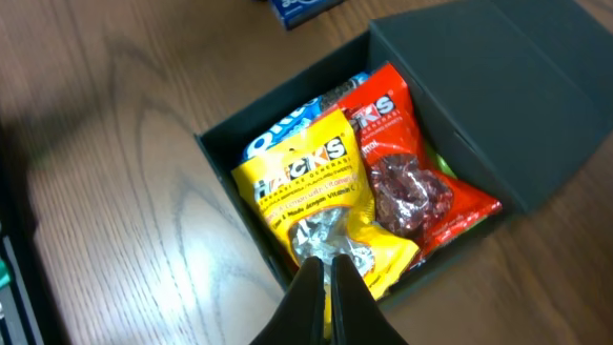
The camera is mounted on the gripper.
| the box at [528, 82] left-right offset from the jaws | Right by 19.9 centimeters. |
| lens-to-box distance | 33.1 centimeters. |
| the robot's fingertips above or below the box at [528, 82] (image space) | Below. |
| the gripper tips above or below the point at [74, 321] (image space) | Above. |
